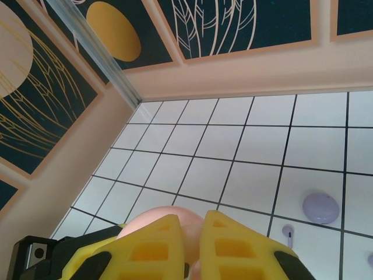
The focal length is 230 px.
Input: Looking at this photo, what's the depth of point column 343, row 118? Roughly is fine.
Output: 45 centimetres
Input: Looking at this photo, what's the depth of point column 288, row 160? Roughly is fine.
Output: 44 centimetres
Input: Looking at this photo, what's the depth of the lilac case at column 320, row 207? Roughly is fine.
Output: 35 centimetres
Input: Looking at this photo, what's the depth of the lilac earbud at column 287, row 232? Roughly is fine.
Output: 36 centimetres
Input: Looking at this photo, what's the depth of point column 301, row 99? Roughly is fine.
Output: 52 centimetres
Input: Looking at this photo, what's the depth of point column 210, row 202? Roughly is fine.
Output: 45 centimetres
